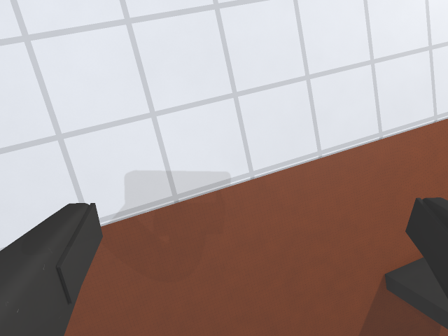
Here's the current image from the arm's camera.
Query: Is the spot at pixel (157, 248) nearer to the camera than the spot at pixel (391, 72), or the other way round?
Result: The spot at pixel (391, 72)
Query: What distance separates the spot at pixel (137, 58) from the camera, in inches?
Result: 8.6 inches
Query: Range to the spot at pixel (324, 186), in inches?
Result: 48.0 inches
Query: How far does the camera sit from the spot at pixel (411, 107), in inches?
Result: 11.4 inches
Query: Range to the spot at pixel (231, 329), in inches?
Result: 47.2 inches
